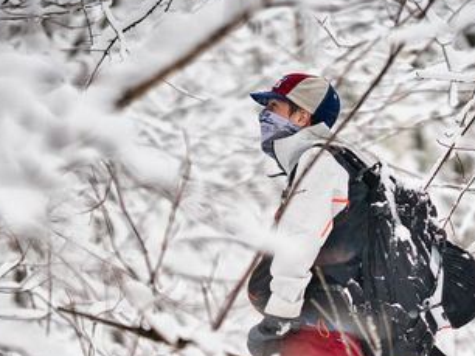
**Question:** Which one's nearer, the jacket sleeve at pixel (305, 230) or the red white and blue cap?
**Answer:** The jacket sleeve.

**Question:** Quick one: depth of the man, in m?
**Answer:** 2.10m.

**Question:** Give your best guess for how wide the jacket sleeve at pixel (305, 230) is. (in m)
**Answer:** 0.15m.

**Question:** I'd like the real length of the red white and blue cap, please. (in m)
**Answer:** 0.31m.

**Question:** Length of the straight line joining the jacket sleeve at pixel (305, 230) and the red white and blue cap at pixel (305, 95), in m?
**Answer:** 0.56m.

